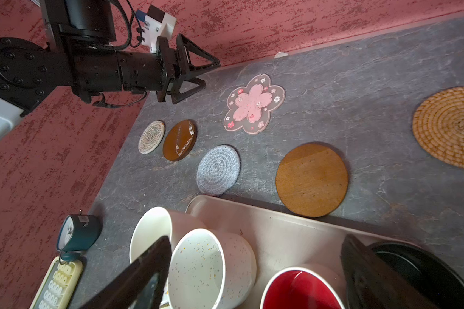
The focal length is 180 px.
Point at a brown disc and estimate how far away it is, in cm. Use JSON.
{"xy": [312, 174], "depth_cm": 28.9}
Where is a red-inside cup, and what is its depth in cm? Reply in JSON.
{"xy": [298, 292], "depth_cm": 23.4}
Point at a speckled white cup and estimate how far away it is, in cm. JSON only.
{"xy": [213, 263], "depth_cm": 30.2}
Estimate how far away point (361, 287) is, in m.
0.081
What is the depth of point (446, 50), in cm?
28.3
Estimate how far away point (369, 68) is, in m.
0.330
